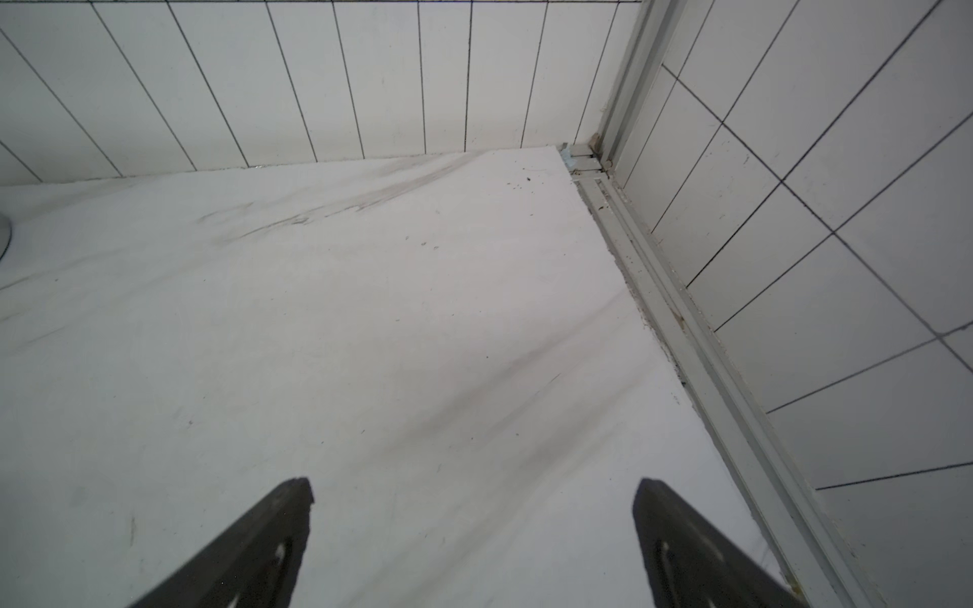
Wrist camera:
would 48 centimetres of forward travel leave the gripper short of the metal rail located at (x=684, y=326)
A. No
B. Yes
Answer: A
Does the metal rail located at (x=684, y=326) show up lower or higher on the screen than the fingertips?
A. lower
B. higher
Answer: B
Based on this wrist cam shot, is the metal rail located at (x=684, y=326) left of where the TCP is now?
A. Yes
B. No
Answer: B
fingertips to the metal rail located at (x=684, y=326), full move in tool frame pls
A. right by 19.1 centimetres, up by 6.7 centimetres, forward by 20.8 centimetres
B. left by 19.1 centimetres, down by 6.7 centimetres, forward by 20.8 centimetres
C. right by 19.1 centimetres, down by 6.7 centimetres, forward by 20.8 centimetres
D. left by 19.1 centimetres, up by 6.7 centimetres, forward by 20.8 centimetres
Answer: C
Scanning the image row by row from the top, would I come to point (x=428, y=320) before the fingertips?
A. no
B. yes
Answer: B
